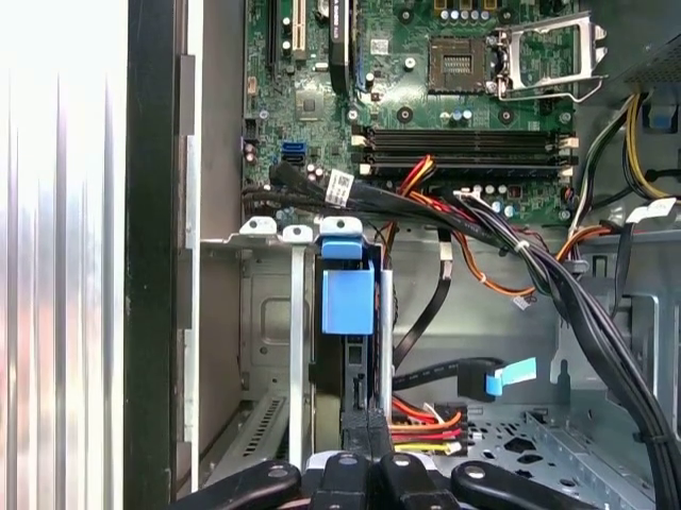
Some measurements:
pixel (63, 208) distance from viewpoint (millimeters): 334
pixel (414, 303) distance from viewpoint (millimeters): 328
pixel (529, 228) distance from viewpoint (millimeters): 319
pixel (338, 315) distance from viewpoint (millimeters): 174
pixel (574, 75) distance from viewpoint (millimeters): 288
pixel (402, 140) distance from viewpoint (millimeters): 306
